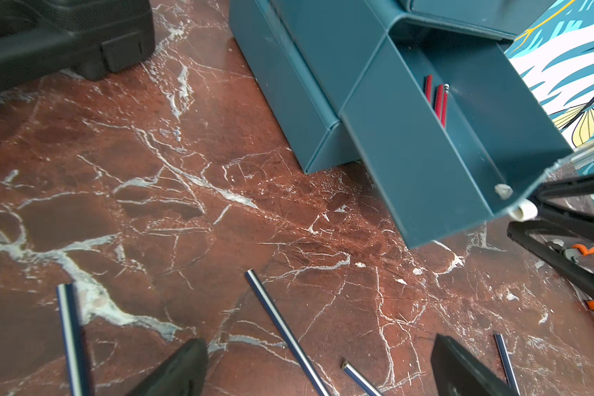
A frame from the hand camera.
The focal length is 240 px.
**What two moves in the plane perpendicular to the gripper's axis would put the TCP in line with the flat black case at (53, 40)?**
Left by 17.5cm, then up by 11.2cm.

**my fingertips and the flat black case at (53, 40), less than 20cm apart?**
No.

